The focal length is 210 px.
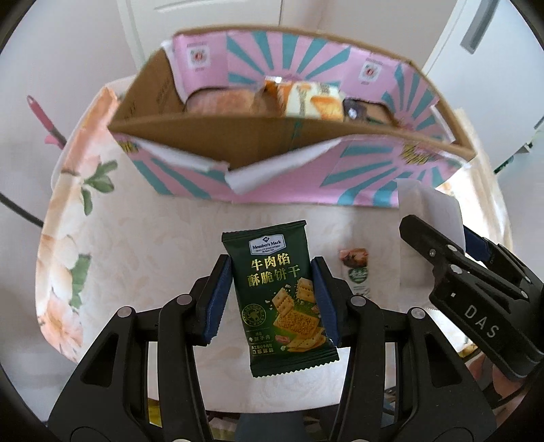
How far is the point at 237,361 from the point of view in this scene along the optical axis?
138 mm

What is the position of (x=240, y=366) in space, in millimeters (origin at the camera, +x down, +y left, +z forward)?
(132, 26, 136)

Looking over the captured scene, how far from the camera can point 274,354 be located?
0.313 ft

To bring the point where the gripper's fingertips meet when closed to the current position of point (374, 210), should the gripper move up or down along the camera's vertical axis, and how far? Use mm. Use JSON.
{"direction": "up", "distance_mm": 32}

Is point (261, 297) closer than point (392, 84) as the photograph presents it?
Yes

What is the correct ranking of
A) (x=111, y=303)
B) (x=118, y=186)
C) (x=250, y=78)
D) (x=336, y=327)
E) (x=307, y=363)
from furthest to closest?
(x=250, y=78)
(x=118, y=186)
(x=111, y=303)
(x=307, y=363)
(x=336, y=327)

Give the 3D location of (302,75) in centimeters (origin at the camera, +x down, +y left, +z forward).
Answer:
(-16.1, -3.6, 21.6)

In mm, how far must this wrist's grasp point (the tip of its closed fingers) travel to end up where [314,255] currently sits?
61

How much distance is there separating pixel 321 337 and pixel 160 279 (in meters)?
0.144

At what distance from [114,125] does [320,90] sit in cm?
19.5

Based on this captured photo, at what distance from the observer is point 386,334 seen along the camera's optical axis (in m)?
0.061

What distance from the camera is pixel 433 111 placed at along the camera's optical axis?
187 mm

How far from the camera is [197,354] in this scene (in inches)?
5.42

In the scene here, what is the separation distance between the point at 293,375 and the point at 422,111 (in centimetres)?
33.9

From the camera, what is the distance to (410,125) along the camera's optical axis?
0.240 meters

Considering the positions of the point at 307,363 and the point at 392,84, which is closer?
the point at 307,363

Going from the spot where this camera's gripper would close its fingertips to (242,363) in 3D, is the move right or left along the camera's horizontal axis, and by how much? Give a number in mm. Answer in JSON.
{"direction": "left", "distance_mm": 25}

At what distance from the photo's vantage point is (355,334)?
62mm

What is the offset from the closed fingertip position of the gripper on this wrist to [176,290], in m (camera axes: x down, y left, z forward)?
(0.038, 0.084, 0.029)

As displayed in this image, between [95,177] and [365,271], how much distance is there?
0.334 metres

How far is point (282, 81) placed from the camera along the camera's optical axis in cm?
21.8

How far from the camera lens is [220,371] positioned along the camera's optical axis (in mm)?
133

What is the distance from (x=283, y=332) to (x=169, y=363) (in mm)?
70

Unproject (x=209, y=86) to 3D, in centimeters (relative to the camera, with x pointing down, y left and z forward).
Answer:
(-15.3, 8.0, 22.5)

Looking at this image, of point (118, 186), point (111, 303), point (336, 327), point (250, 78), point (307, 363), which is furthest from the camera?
point (250, 78)

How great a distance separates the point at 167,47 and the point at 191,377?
240 millimetres

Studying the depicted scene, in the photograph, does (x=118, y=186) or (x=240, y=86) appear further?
(x=240, y=86)
